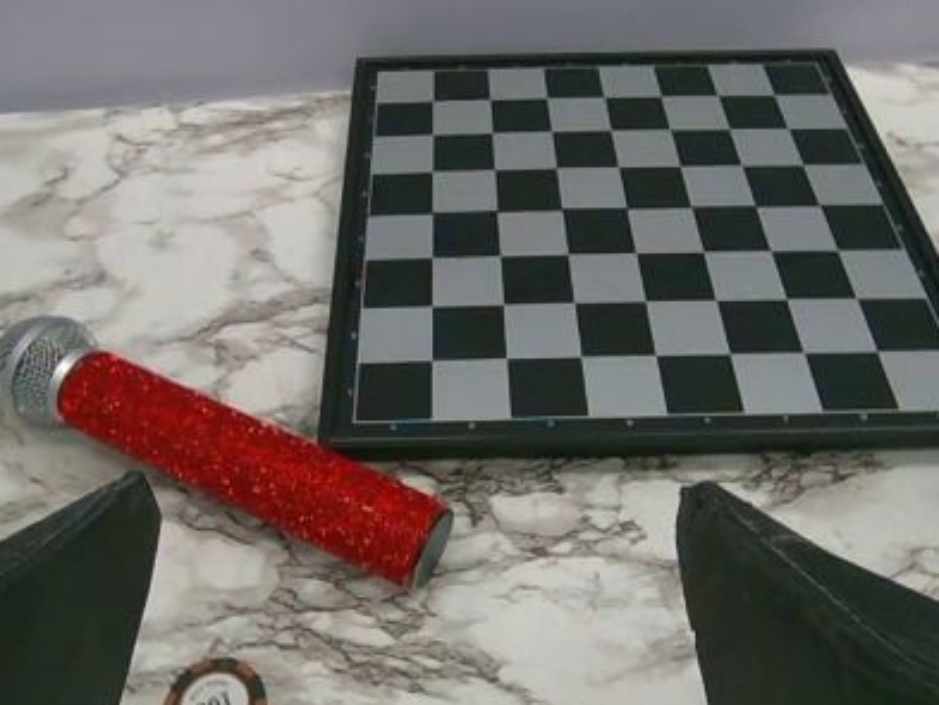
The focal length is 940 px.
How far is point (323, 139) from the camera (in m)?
0.596
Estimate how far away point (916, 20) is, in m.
0.622
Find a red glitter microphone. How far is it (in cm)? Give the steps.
Position in the image: (221, 455)
Edges: (200, 491), (236, 410)
Apparent size = √((236 - 200)² + (491 - 410)²) = 89 px
True size ≈ 3.8 cm
Depth = focal length · true size / apparent size = 940 · 3.8 / 89 = 40.1 cm
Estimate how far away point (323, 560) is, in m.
0.404
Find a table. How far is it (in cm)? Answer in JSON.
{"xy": [419, 605], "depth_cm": 39.0}
